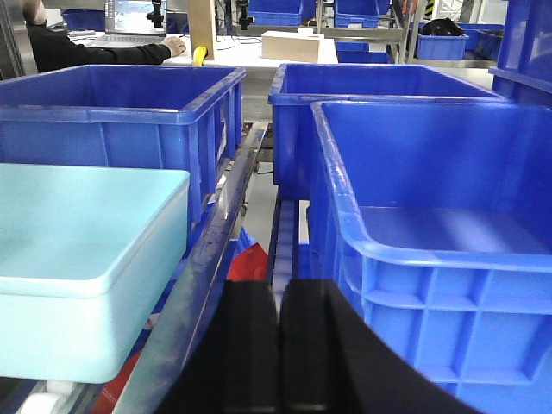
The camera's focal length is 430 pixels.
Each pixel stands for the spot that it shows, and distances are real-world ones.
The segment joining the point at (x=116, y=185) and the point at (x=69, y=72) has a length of 42.9 cm.
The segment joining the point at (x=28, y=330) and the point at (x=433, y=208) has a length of 52.6 cm.
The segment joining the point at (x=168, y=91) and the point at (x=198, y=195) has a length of 40.9 cm.
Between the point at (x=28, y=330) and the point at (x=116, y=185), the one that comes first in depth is the point at (x=28, y=330).
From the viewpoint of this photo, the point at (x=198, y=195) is 54.2 cm away.
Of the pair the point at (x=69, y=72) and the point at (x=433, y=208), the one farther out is the point at (x=69, y=72).
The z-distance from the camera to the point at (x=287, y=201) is 69.3 cm.
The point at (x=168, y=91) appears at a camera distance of 87.3 cm.
